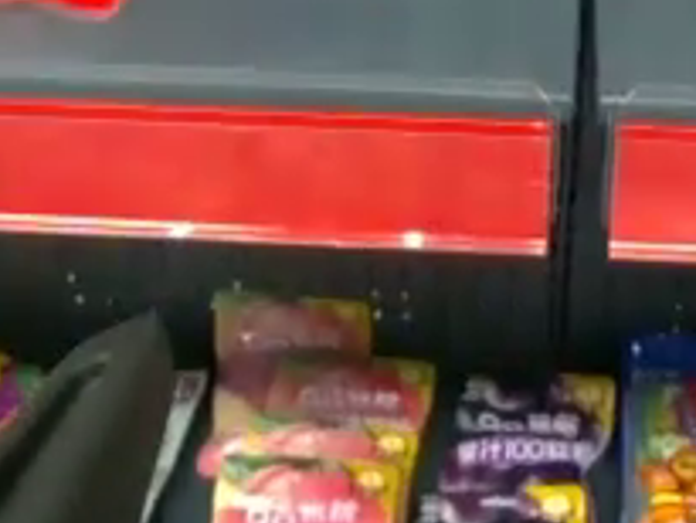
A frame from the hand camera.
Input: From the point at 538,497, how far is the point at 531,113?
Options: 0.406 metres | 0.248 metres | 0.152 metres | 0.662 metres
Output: 0.406 metres
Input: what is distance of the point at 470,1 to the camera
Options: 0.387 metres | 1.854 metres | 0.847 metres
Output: 0.387 metres
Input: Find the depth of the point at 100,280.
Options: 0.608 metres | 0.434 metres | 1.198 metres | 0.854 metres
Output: 0.854 metres
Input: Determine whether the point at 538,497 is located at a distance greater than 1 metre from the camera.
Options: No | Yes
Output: No
